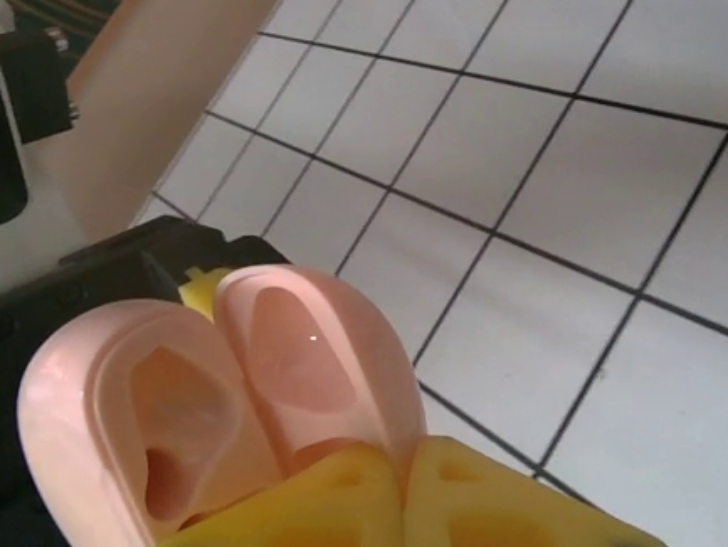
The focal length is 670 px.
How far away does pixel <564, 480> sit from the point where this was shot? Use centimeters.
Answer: Pixel <564, 480> sits about 31.7 centimeters away.
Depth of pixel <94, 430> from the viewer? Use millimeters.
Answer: Approximately 83 millimeters.
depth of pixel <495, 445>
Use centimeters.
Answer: I'd say 34.6 centimeters.
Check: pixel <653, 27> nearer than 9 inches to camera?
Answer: Nope
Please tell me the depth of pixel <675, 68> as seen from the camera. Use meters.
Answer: Looks like 0.365 meters.
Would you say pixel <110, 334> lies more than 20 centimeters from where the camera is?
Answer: Nope
